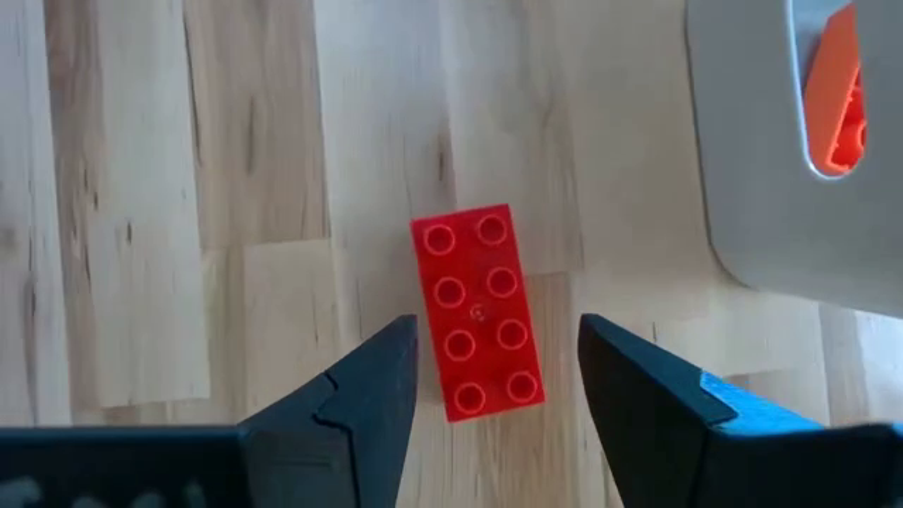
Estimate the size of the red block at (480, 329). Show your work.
True span ≈ 6.0 cm
Endpoints: (459, 211), (496, 411)
Span in the image = √((496 - 459)² + (411 - 211)²) = 203 px
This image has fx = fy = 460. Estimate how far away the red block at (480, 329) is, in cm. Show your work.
Distance from the camera = focal length × true span / span in the image = 460 × 6.0 / 203 = 13.6 cm
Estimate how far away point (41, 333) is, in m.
0.14
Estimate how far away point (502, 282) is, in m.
0.14
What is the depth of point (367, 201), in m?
0.16
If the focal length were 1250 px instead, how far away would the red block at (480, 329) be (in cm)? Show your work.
Distance from the camera = focal length × true span / span in the image = 1250 × 6.0 / 203 = 36.9 cm
